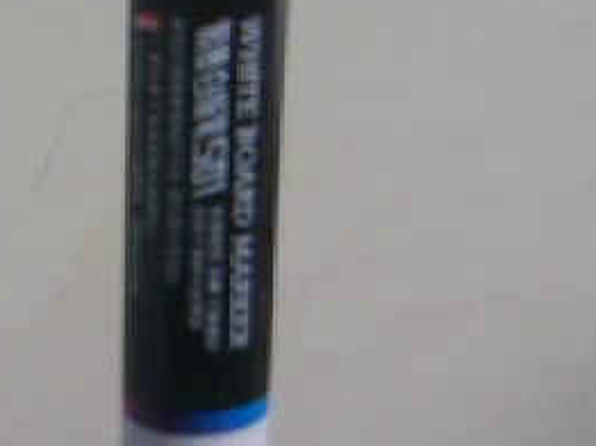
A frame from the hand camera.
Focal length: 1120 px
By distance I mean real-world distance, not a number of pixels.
distance from the spot at pixel (189,208) to the spot at pixel (317,23)? 127 millimeters.
Do you think the spot at pixel (71,285) or the spot at pixel (189,208) is closer to the camera? The spot at pixel (189,208).
Please give distance of the spot at pixel (453,374) from the spot at pixel (519,296). 19 millimeters.
Could you estimate how far the spot at pixel (519,296) is from the camera? 214 millimeters.
How far away does the spot at pixel (317,23) sit from the point where this was shot? 216 millimeters.
Estimate depth: the spot at pixel (426,19). 217 millimeters.
Depth reading at the spot at pixel (453,374)? 213 millimeters.
What's the depth of the spot at pixel (337,283) in this frame? 214 millimeters.
